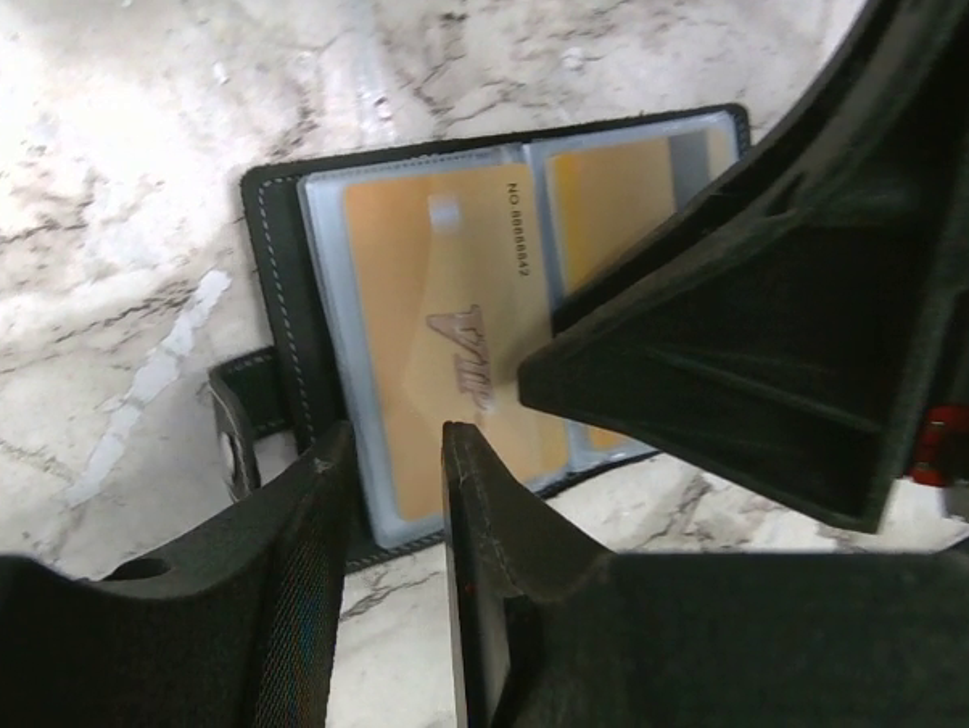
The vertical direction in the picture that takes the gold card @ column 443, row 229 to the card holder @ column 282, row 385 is down.
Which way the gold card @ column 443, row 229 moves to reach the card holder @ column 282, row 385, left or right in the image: left.
